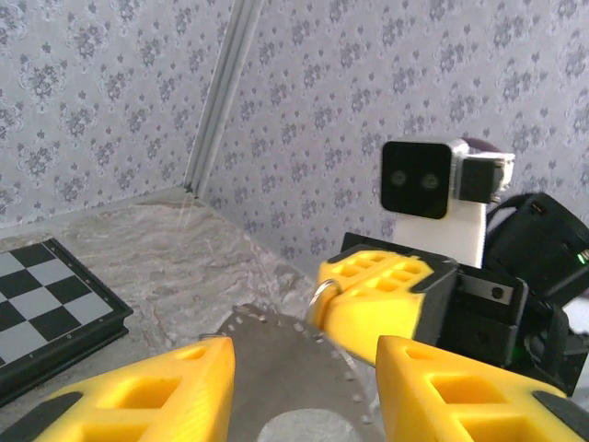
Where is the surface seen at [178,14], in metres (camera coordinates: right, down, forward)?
(-0.217, -0.372, 0.642)

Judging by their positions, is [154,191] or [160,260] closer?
[160,260]

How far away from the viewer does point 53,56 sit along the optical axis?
50.9 centimetres

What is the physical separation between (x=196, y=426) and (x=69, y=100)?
0.64m

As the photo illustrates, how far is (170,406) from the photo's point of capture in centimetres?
6.1

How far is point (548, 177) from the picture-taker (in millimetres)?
601

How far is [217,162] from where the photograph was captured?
2.965ft

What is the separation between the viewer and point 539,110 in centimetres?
58.3

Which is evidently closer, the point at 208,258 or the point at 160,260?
the point at 160,260

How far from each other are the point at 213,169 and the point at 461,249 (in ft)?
2.60

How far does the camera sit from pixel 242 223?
0.92m

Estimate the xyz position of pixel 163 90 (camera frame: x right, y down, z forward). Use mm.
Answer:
(-268, -258, 708)

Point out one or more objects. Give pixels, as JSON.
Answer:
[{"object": "keyring", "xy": [321, 291]}]

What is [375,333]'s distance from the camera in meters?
0.14

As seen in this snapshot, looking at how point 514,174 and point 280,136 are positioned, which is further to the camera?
point 280,136

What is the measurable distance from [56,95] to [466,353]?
63.1 cm

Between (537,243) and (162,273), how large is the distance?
54.7 centimetres

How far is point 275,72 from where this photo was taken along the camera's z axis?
2.534 ft
